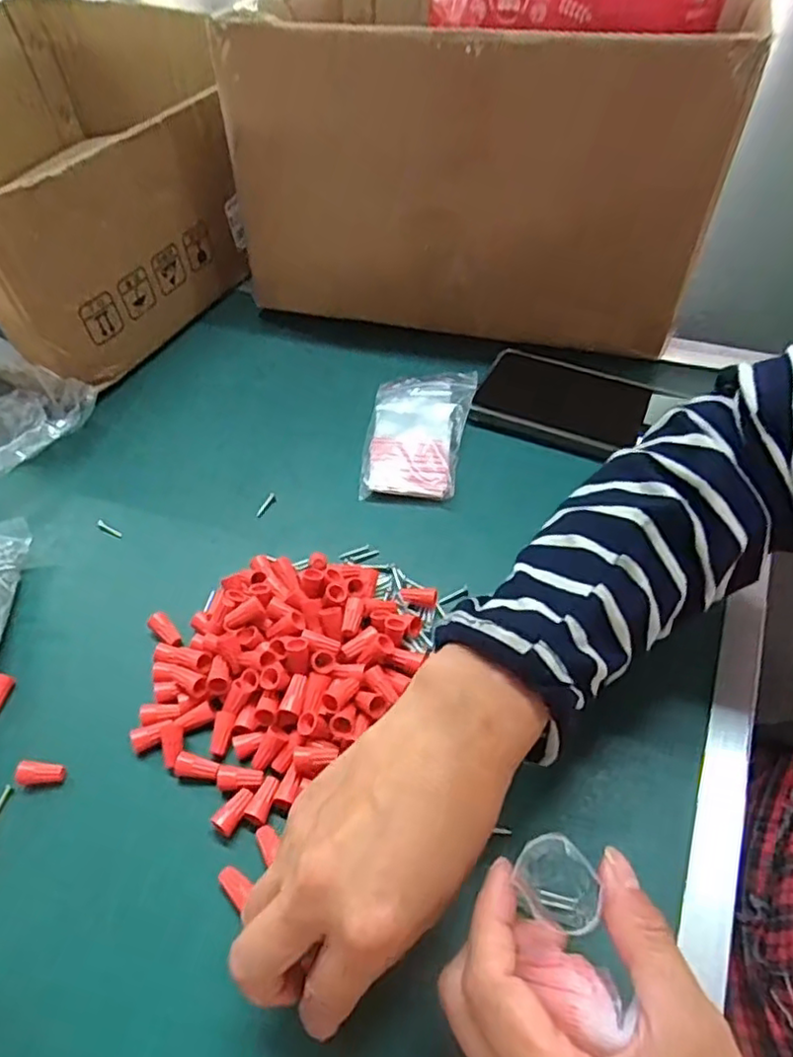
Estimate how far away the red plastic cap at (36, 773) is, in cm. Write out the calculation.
Endpoints: (13, 773), (66, 777)
Real size: about 2.7 cm
Apparent size = sqrt((66 - 13)^2 + (777 - 773)^2) = 53 px
Focal length: about 650 px
Depth = focal length * real size / apparent size = 650 * 2.7 / 53 = 33.1 cm
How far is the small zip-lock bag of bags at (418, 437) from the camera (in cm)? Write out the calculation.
Endpoints: (475, 372), (361, 498)
Real size: about 12.1 cm
Apparent size = sqrt((475 - 361)^2 + (498 - 372)^2) = 170 px
Depth = focal length * real size / apparent size = 650 * 12.1 / 170 = 46.3 cm
